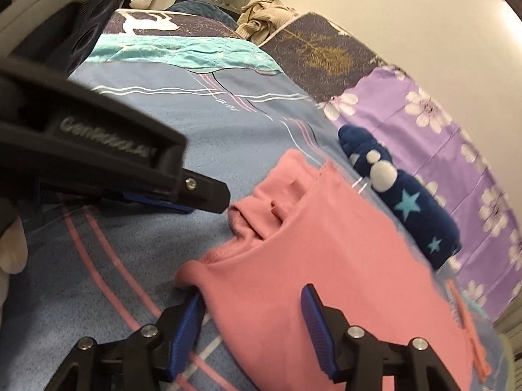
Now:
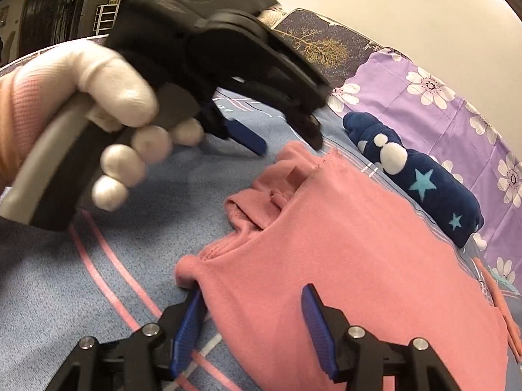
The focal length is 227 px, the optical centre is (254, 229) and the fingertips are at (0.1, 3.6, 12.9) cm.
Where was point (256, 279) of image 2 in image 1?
[256, 285]
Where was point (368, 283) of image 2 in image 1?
[354, 295]
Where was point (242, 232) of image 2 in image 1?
[245, 239]
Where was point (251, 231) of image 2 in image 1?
[253, 239]
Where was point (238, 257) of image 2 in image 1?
[241, 264]
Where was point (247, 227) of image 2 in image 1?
[250, 235]
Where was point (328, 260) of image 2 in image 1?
[321, 270]
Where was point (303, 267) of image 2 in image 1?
[299, 276]
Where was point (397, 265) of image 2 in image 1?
[379, 281]
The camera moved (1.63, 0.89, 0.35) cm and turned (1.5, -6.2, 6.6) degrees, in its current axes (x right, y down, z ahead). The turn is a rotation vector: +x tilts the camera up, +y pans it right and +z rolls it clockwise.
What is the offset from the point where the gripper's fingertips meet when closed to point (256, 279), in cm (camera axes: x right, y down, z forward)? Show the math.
Same point in image 1: (256, 285)
Lens distortion: small
Without the rotation = (256, 285) rotated by (-1.5, 6.2, -6.6) degrees = (288, 290)
Parallax in x = 288 − 256 = 32 px
Pixels from centre = 288 − 254 = 34 px
Depth = (focal length × move right − pixels from centre × move ahead) ÷ parallax = (227 × 1.63 − 34 × 0.35) ÷ 32 = (370.01 − 11.9) ÷ 32 = 358.11 ÷ 32 = 11.2 cm
Right of the camera = (x − centre x) × depth ÷ focal length = (256 − 254) × 11.2 ÷ 227 = 0.1 cm
Down from the camera = (y − centre y) × depth ÷ focal length = (279 − 229) × 11.2 ÷ 227 = 2.5 cm
Offset = (right, down, depth) − fingertips = (0.1, 2.5, 11.2) − (0.1, 3.6, 12.9) = (0.0, -1.1, -1.7) cm
Is that point where the fingertips would close? maybe
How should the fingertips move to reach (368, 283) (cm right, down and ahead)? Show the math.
Same point in image 1: (354, 295)
Lens distortion: large, but it mostly cancels out here
Without the rotation = (354, 295) rotated by (-1.5, 6.2, -6.6) degrees = (394, 291)
Parallax in x = 394 − 368 = 26 px
Pixels from centre = 394 − 254 = 140 px
Depth = (focal length × move right − pixels from centre × move ahead) ÷ parallax = (227 × 1.63 − 140 × 0.35) ÷ 26 = (370.01 − 49) ÷ 26 = 321.01 ÷ 26 = 12.3 cm
Right of the camera ≈ 7.0 cm
Down from the camera ≈ 3.3 cm
Offset = (right, down, depth) − fingertips = (7.0, 3.3, 12.3) − (0.1, 3.6, 12.9) = (6.9, -0.3, -0.6) cm
Is that point where the fingertips would close? no
